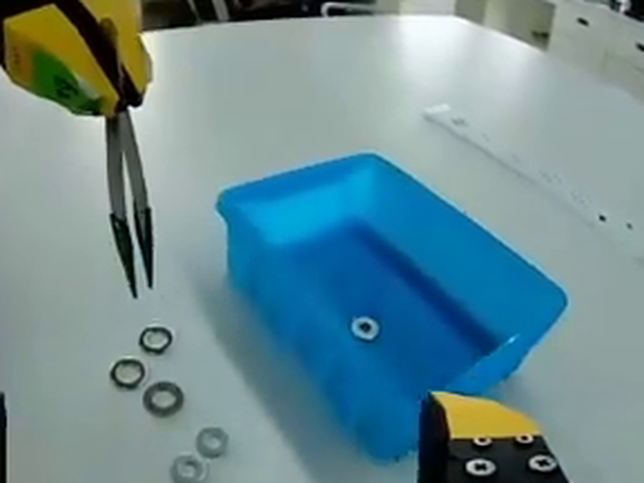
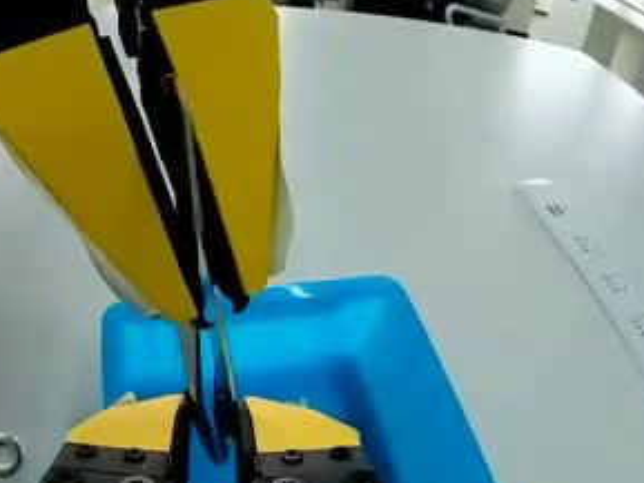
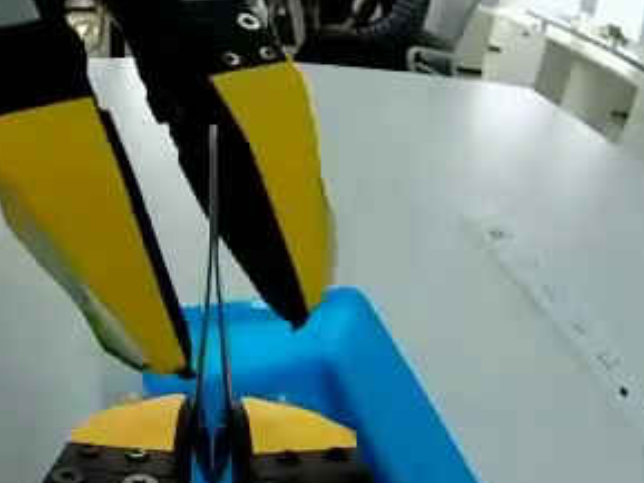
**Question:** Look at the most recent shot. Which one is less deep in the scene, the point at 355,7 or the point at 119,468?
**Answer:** point at 119,468

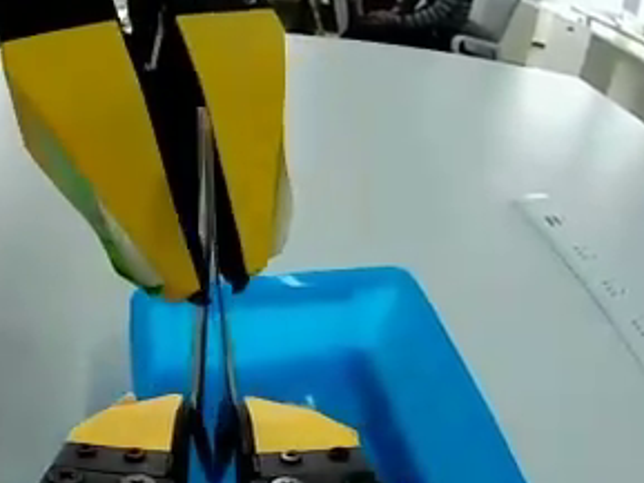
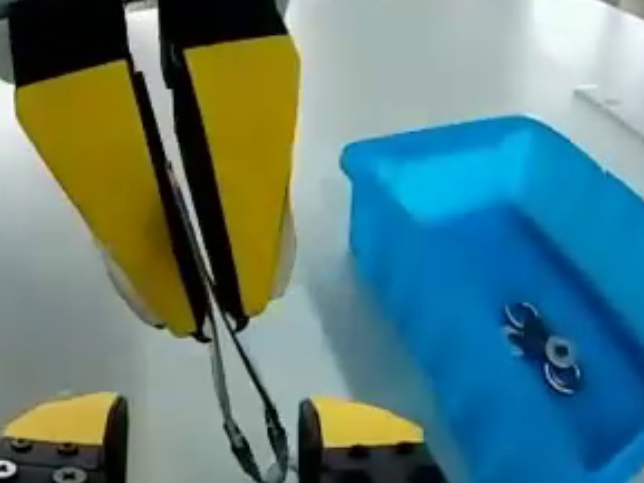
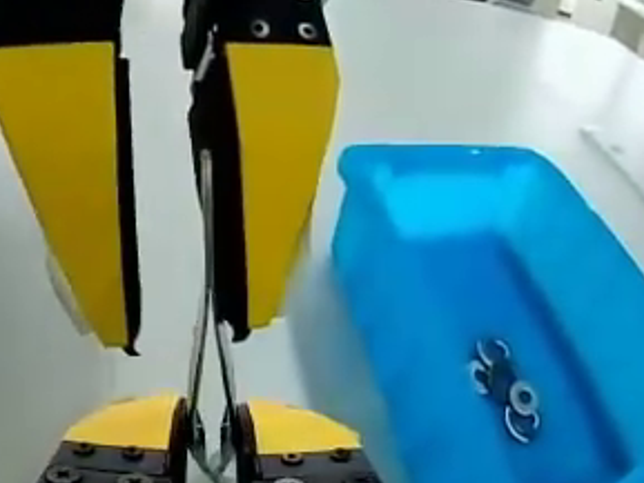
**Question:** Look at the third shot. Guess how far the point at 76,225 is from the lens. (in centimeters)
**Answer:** 7.0

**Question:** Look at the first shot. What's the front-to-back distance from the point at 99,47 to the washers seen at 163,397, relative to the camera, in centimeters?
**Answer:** 6.9

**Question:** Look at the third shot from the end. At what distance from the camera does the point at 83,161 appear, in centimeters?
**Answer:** 6.1

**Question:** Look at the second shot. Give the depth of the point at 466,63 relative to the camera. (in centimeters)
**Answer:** 59.8

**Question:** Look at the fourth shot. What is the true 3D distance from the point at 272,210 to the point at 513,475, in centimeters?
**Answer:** 13.3

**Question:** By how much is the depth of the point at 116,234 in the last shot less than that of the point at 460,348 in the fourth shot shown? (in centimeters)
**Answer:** 19.0

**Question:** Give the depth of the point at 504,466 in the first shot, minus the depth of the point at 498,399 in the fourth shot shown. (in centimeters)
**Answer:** -11.5

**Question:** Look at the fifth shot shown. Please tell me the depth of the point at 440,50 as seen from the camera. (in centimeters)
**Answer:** 46.9

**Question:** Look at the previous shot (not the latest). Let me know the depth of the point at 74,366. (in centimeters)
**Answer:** 16.5

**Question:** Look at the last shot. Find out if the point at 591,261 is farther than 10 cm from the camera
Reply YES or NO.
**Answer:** YES

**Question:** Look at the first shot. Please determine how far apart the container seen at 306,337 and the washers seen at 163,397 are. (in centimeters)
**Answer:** 7.3

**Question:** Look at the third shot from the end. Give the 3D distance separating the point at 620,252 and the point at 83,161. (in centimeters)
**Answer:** 43.5

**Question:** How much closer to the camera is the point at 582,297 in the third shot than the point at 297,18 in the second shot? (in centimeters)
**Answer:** 22.1

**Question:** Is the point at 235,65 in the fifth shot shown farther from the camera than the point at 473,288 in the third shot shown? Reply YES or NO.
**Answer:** NO

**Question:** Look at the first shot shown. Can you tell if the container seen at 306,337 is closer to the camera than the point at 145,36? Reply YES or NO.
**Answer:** YES

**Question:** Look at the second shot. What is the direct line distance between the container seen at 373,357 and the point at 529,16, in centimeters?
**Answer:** 419.1

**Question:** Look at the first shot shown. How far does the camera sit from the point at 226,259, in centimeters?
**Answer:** 29.0

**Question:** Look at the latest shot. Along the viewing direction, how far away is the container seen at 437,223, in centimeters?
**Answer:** 23.2

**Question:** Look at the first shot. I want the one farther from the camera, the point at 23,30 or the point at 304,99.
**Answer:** point at 304,99

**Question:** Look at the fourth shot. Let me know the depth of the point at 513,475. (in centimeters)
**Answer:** 14.0

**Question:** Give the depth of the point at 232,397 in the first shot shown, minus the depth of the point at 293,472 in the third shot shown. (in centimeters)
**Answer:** 13.4

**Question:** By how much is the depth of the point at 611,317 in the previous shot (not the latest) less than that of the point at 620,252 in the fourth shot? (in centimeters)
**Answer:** 17.6

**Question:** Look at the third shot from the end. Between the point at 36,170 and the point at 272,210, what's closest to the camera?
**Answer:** point at 272,210

